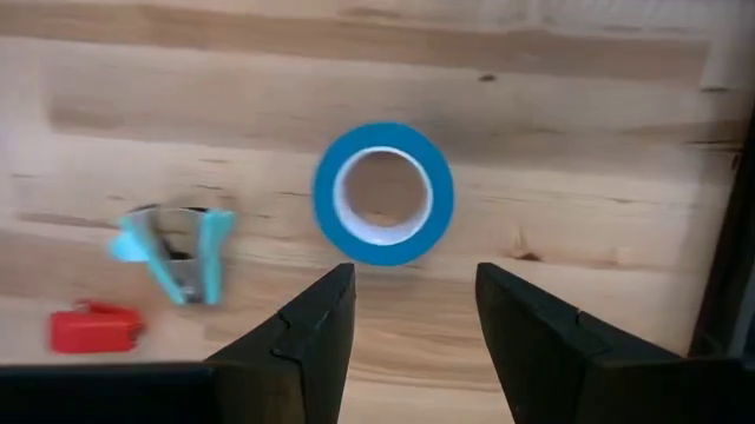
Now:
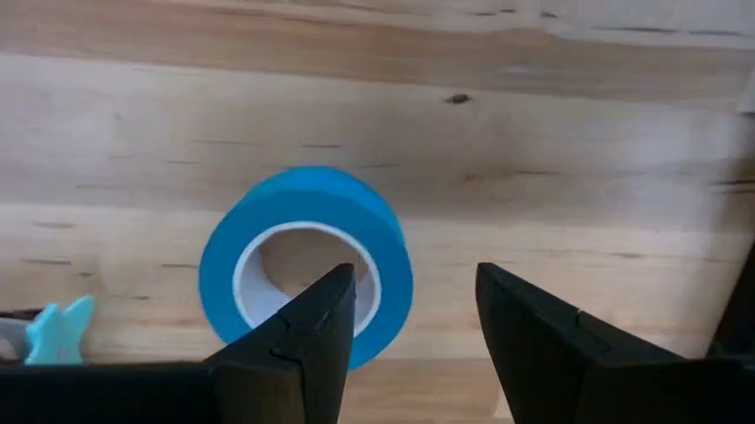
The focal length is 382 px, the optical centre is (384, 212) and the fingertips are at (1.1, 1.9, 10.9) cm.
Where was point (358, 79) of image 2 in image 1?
[419, 65]
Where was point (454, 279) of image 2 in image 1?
[484, 212]
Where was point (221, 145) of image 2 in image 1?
[329, 107]
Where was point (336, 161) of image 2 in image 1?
[404, 119]
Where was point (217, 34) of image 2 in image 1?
[329, 37]
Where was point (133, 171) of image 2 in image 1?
[268, 124]
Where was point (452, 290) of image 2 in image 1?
[482, 221]
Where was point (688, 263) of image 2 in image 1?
[674, 208]
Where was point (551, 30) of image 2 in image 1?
[551, 30]
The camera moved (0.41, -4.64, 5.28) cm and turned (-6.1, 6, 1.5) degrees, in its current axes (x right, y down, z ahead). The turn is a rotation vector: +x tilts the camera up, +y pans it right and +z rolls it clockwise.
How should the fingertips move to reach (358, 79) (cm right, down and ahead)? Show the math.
Match in image 1: (419, 65)
Lens distortion: small
Without the rotation = (419, 65) rotated by (6.1, -6, -1.5) degrees = (375, 16)
Parallax in y = 16 - 79 = -63 px
Pixels from centre = 16 - 212 = -196 px
Depth = (focal length * move down - pixels from centre * move ahead) / parallax = (382 * (-4.64) - (-196) * 5.28) / (-63) = (-1772.48 - (-1034.88)) / (-63) = -737.6 / (-63) = 11.7 cm
Right of the camera = (x - centre x) * depth / focal length = (358 - 384) * 11.7 / 382 = -0.8 cm
Down from the camera = (y - centre y) * depth / focal length = (79 - 212) * 11.7 / 382 = -4.1 cm
Offset = (right, down, depth) - fingertips = (-0.8, -4.1, 11.7) - (1.1, 1.9, 10.9) = (-1.9, -6.0, 0.8) cm
Between the fingers? no
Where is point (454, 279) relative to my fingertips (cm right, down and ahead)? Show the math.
Match in image 1: (484, 212)
Lens distortion: small
Without the rotation = (484, 212) rotated by (6.1, -6, -1.5) degrees = (442, 170)
Parallax in y = 170 - 279 = -109 px
Pixels from centre = 170 - 212 = -42 px
Depth = (focal length * move down - pixels from centre * move ahead) / parallax = (382 * (-4.64) - (-42) * 5.28) / (-109) = (-1772.48 - (-221.76)) / (-109) = -1550.72 / (-109) = 14.2 cm
Right of the camera = (x - centre x) * depth / focal length = (454 - 384) * 14.2 / 382 = 2.6 cm
Down from the camera = (y - centre y) * depth / focal length = (279 - 212) * 14.2 / 382 = 2.5 cm
Offset = (right, down, depth) - fingertips = (2.6, 2.5, 14.2) - (1.1, 1.9, 10.9) = (1.5, 0.6, 3.3) cm
Between the fingers? no
